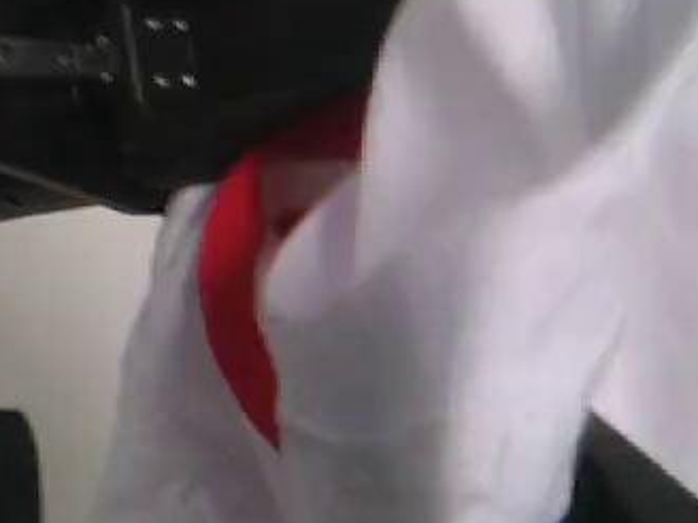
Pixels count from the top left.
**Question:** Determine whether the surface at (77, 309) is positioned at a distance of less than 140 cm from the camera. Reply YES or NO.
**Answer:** YES

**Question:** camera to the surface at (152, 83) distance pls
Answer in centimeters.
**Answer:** That's 21 cm.

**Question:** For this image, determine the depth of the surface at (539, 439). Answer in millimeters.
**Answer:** The camera is 106 mm from the surface at (539, 439).

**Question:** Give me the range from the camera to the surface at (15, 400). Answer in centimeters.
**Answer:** Roughly 62 cm from the viewpoint.

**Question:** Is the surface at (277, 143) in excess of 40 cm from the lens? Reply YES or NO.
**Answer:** NO

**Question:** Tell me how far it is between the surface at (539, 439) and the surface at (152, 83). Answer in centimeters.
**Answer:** Best guess: 13 cm.

